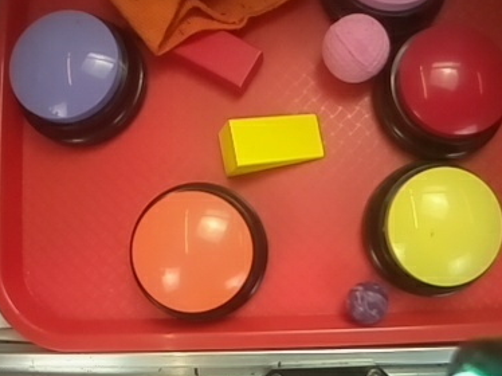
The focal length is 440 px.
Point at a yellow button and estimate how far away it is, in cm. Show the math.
Position in the image: (444, 216)
Opposite edges: (418, 280), (471, 174)
Span in the image = sqrt((471 - 418)**2 + (280 - 174)**2) = 119 px
Physical span ~ 7.2 cm
Depth = focal length * physical span / span in the image = 440 * 7.2 / 119 = 26.6 cm
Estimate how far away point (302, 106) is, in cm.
29.4
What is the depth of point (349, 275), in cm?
29.2
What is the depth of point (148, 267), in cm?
26.0
